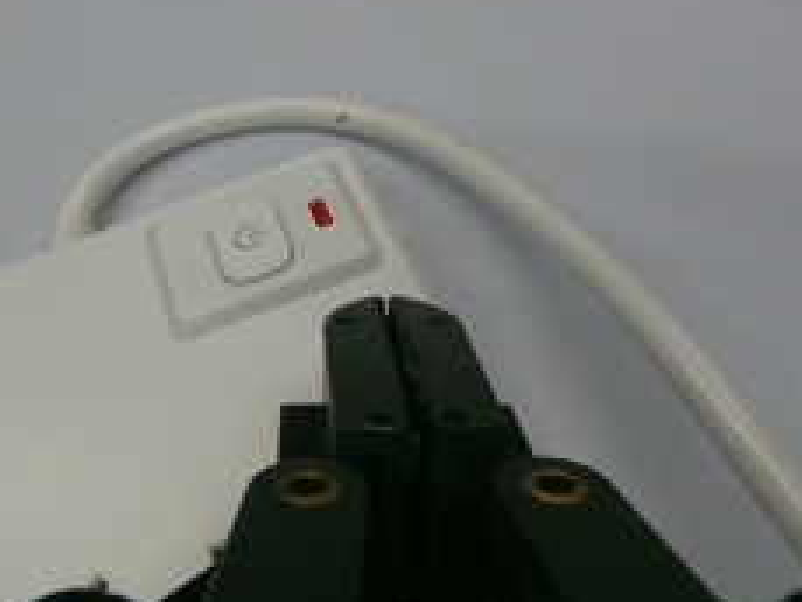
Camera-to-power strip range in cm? 13.1 cm.
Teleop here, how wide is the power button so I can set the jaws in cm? 1.2 cm.
